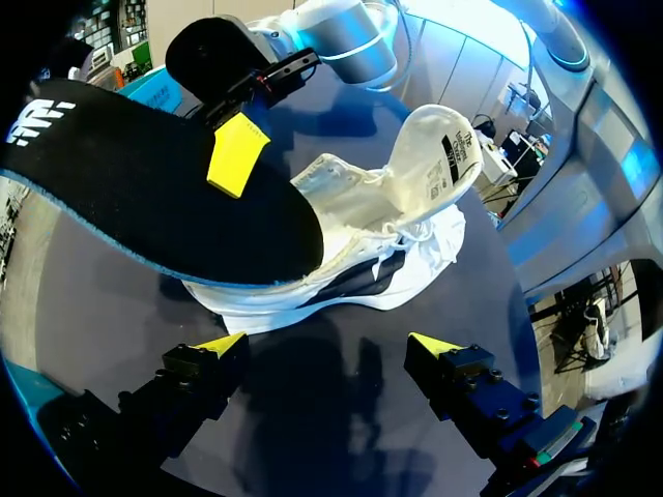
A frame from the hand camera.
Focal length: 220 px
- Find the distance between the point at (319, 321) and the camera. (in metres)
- 0.205 m.
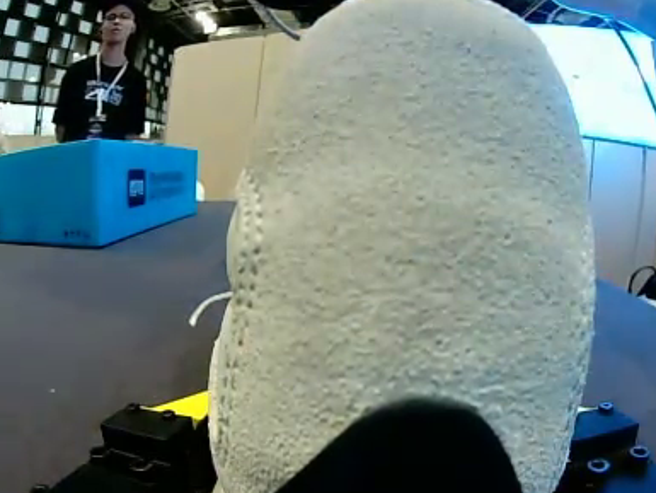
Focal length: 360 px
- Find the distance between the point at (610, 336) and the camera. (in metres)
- 0.202 m.
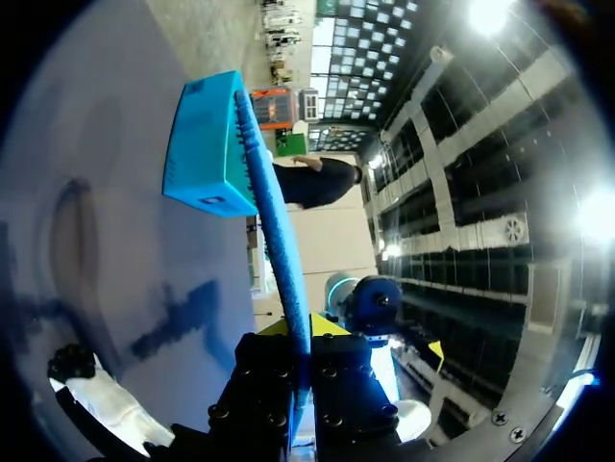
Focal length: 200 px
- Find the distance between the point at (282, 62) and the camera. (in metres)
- 5.552 m.
